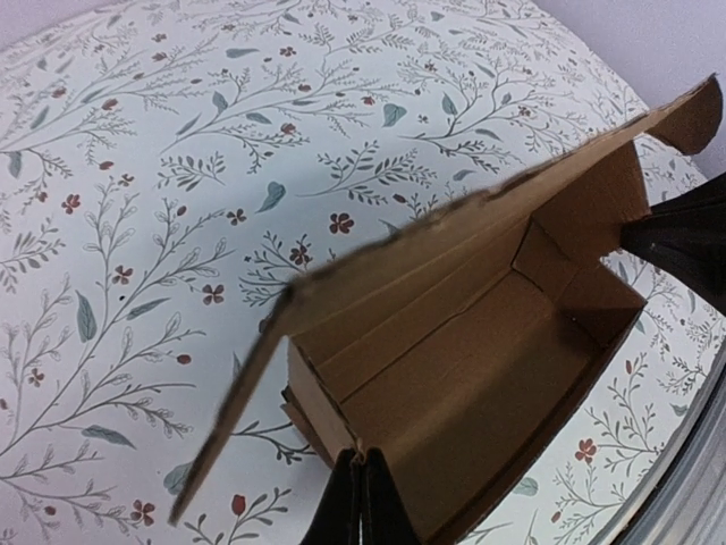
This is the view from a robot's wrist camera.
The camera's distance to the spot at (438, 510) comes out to 0.173 m.
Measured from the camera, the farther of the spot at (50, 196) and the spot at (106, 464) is the spot at (50, 196).
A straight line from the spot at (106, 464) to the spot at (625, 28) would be 0.821 m long.
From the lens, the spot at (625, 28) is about 0.453 m away.
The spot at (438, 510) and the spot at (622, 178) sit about 0.187 m from each other.
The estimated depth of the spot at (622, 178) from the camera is 0.146 m.
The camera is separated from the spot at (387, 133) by 0.297 m.
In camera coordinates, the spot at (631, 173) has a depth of 0.141 m.
